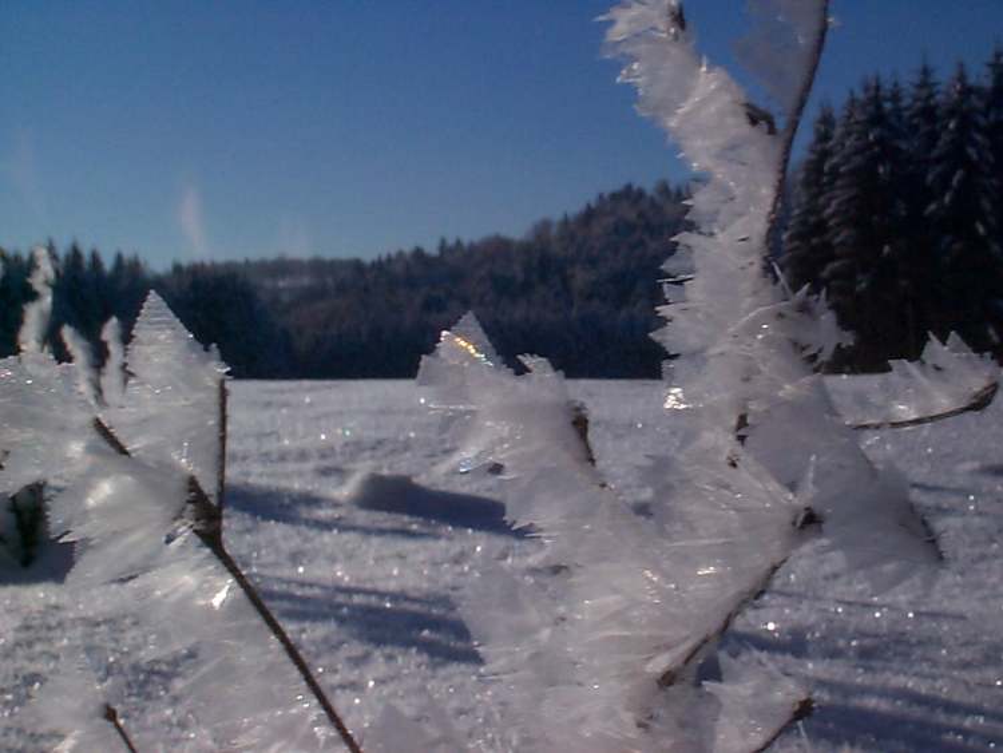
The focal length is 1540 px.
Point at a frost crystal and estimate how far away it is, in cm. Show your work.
Position in the image: (171, 397)
Edge pixels: (150, 293), (206, 491)
Apparent size = sqrt((206 - 150)^2 + (491 - 293)^2) = 206 px
Actual size: about 3.2 cm
Depth = focal length * actual size / apparent size = 1540 * 3.2 / 206 = 23.9 cm
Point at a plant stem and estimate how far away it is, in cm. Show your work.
Position in the image: (221, 447)
Edge pixels: (219, 515), (224, 377)
Apparent size = sqrt((224 - 219)^2 + (515 - 377)^2) = 138 px
Actual size: about 2.1 cm
Depth = focal length * actual size / apparent size = 1540 * 2.1 / 138 = 23.4 cm
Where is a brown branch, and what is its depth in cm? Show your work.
Position in the image: (753, 594)
Edge pixels: (666, 686), (817, 514)
Apparent size = sqrt((817 - 666)^2 + (686 - 514)^2) = 229 px
Actual size: about 3.2 cm
Depth = focal length * actual size / apparent size = 1540 * 3.2 / 229 = 21.5 cm
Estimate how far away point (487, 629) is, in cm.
26.6
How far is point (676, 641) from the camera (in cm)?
22.6
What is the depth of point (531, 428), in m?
0.234
